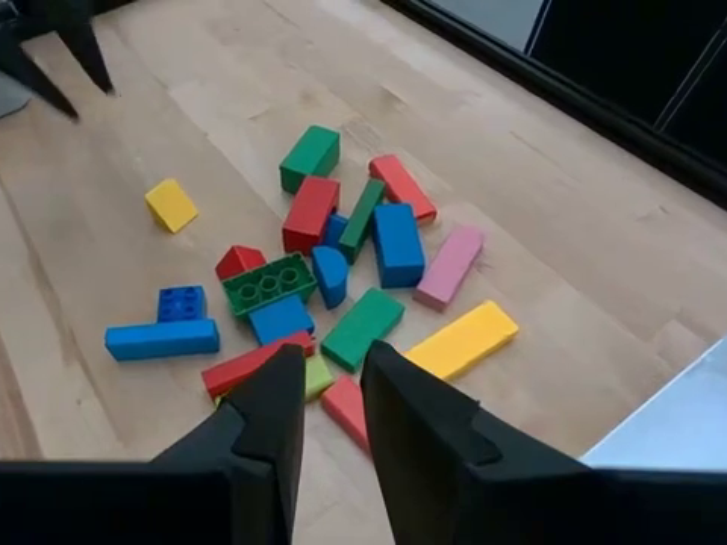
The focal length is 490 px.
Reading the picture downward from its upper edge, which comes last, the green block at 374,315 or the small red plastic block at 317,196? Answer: The green block
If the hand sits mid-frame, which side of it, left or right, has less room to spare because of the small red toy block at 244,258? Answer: Left
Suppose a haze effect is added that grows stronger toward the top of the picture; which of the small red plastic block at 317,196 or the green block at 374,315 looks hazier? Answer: The small red plastic block
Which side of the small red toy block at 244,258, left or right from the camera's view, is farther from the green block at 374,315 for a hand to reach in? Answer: Left
